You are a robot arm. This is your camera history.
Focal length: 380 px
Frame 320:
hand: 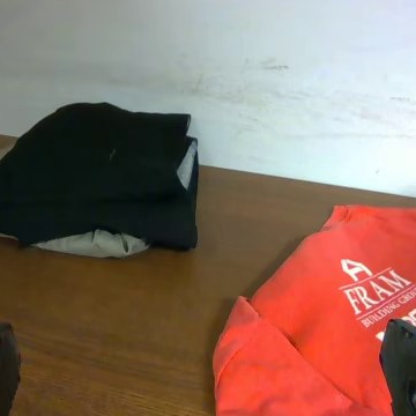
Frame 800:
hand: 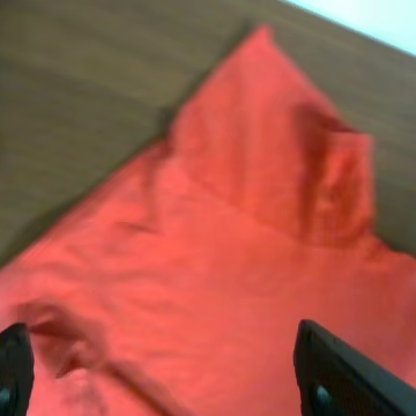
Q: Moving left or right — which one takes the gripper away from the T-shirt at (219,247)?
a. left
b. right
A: a
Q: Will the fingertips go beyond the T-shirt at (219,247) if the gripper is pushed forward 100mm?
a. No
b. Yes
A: a
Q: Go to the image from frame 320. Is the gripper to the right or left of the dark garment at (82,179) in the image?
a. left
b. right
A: b
